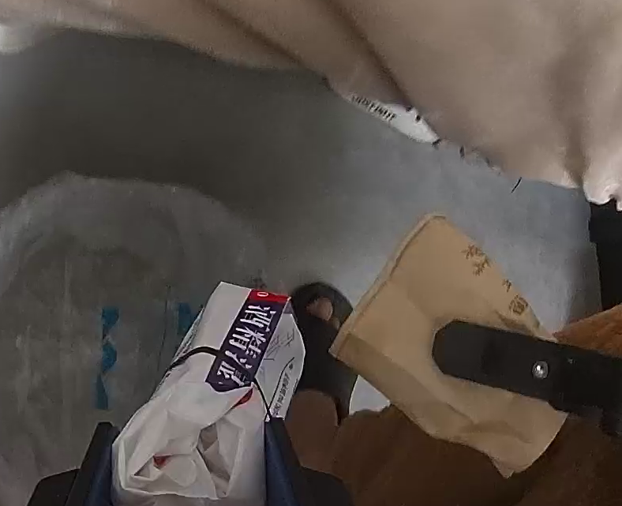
How far back from the lens is the spot at (x=393, y=139) (inches)? Return JSON. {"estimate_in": 28.3}
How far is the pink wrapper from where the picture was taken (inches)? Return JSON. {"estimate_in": null}
